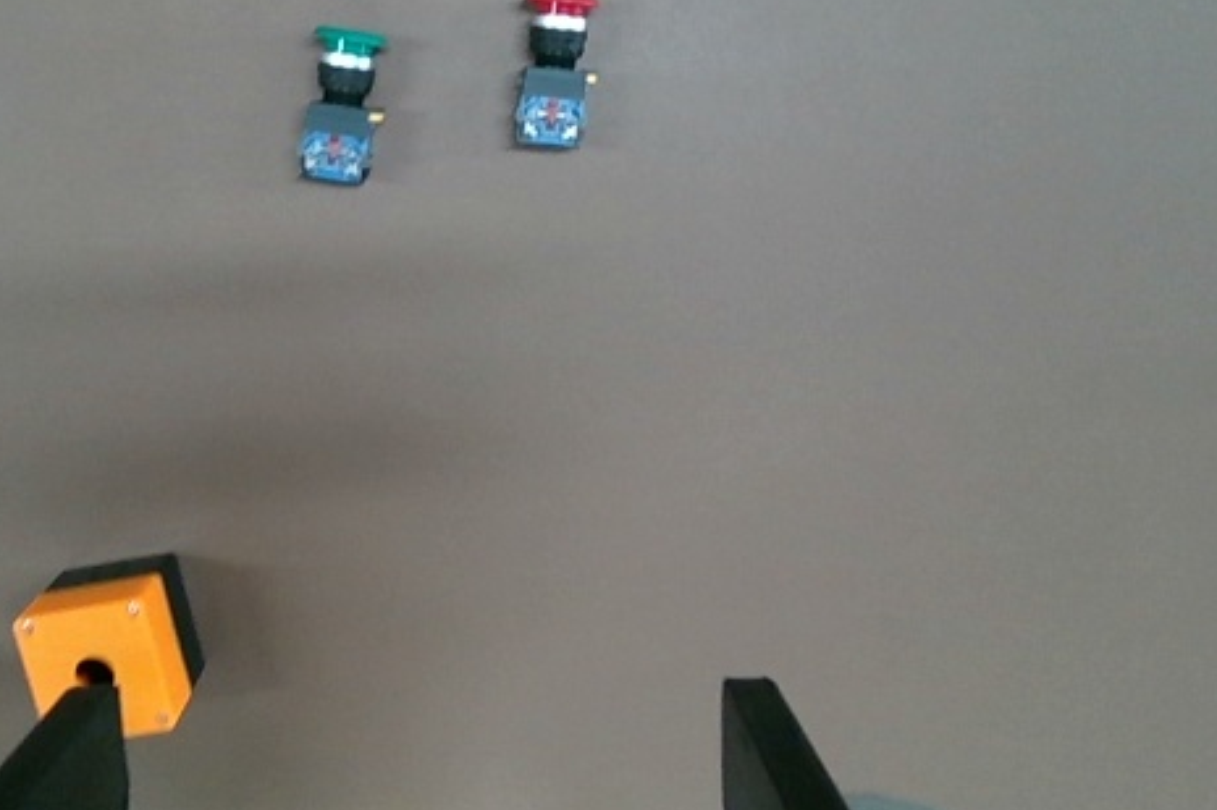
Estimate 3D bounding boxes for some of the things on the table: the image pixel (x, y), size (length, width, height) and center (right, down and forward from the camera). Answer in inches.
- small blue toy figure: [337, 142]; [3.0, 1.5, 1.1]; [-5.4, -6.1, 20.1] in

